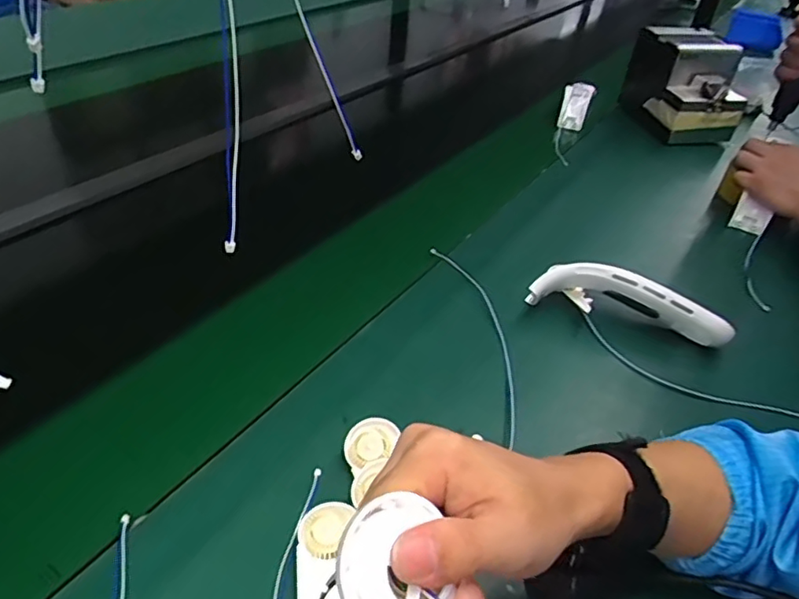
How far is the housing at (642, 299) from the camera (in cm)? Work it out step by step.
Endpoints: (530, 283), (735, 332)
Physical size ≈ 21.6 cm
Size in pixels = √((735 - 530)² + (332 - 283)²) = 211 px
Focal length ≈ 580 px
Distance = focal length · physical size / size in pixels = 580 · 21.6 / 211 = 59.4 cm
